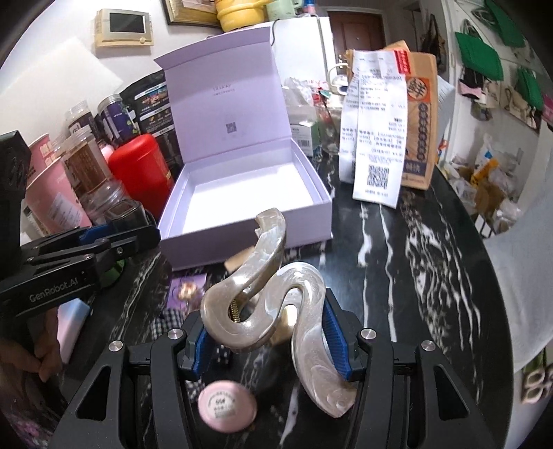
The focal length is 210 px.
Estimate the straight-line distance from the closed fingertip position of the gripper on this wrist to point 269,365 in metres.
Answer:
0.094

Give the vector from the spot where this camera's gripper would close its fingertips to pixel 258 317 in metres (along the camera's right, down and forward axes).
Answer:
(-0.007, 0.001, -0.037)

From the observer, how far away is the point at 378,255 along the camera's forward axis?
23.4cm

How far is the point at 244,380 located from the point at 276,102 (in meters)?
0.431

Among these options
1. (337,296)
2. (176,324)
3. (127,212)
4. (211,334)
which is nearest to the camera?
(211,334)

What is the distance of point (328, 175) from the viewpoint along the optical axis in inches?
14.60

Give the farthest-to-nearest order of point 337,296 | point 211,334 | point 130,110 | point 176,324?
point 130,110, point 337,296, point 176,324, point 211,334

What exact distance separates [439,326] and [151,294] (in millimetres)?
349

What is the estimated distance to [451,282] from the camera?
0.598 feet

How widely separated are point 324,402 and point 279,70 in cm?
110.2

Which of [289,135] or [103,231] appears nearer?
[103,231]

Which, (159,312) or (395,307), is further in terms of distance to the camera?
(159,312)

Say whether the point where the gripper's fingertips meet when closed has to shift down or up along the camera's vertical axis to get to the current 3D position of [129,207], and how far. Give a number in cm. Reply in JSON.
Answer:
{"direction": "up", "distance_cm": 5.8}

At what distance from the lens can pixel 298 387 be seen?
152mm

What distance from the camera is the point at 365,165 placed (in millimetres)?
285

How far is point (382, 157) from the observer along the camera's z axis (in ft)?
0.880

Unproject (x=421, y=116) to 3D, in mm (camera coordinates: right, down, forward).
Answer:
(218, -175, 218)

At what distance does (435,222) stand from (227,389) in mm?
335

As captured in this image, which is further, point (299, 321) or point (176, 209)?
point (176, 209)

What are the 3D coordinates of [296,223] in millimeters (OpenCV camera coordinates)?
(28, -14, 242)

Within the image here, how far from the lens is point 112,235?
11.6 cm

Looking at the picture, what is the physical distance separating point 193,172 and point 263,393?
1.299ft

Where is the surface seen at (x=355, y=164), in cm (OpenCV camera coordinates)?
(12.9, -11.1, 30.1)

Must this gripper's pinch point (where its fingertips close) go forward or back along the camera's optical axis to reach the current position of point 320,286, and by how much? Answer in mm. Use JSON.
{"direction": "back", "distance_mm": 29}

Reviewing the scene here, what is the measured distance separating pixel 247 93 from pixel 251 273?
37.1 cm

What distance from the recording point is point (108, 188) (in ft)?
0.859

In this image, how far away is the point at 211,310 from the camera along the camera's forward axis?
8.7 cm
